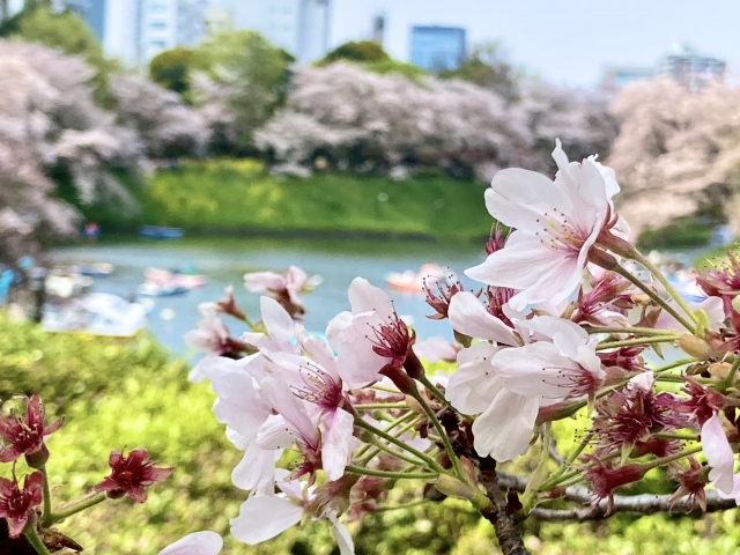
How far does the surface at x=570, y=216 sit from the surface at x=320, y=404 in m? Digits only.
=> 0.070
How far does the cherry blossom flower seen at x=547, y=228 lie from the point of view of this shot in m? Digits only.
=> 0.204
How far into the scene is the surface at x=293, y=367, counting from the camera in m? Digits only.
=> 0.206
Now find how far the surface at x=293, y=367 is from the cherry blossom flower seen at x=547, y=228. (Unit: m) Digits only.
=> 0.065
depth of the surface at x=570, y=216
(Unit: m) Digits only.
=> 0.203
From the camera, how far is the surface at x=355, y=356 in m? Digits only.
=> 0.205
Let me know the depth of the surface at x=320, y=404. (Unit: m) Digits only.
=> 0.207
